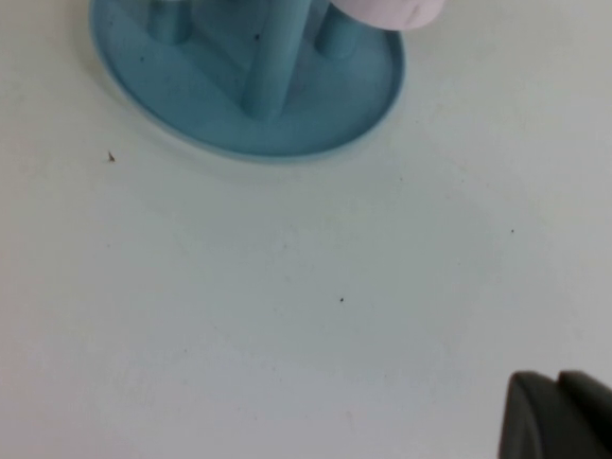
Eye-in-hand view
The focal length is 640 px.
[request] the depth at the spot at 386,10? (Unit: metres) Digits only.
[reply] 0.334
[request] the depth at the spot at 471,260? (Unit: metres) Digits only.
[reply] 0.364
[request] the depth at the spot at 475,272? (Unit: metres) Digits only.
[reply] 0.360
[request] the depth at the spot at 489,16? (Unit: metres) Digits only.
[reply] 0.467
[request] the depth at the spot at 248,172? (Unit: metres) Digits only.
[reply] 0.352
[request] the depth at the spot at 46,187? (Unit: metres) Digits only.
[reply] 0.316
